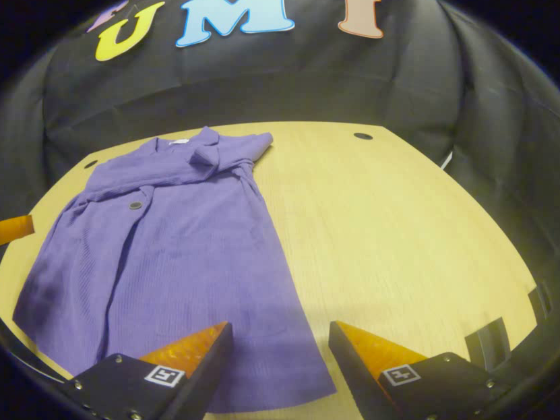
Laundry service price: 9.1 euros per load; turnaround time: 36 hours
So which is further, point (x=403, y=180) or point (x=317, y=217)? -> point (x=403, y=180)
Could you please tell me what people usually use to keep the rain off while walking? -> An umbrella
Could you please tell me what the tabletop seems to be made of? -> It seems to be made of light-coloured wood or a wood-look laminate.
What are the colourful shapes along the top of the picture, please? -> Large letters
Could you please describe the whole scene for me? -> A purple garment with a collar is laid out on a pale, wood-look table, with its upper part folded over. Two black and orange gripper fingers reach in from the bottom of the view. Behind the table hangs dark material with large colourful letters on it.
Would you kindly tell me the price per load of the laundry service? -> The laundry service costs 9.1 euros per load.
